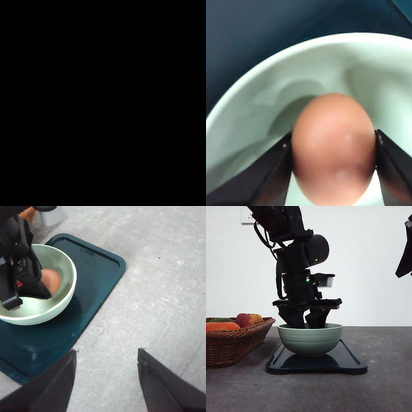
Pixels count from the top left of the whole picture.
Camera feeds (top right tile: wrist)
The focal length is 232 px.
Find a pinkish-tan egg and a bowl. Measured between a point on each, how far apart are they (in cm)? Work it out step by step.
Pinkish-tan egg: at (333, 146), depth ≈ 9.5 cm
Bowl: at (411, 93), depth ≈ 12.1 cm
Gap in the image plane ≈ 4.5 cm
Depth gap = 12.1 - 9.5 = 2.6 cm
Distance = sqrt(gap in the image plane^2 + depth gap^2) = sqrt(4.5^2 + 2.6^2) = 5.2 cm
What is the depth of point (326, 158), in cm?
9.4
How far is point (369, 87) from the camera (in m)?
0.131
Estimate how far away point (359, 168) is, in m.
0.097
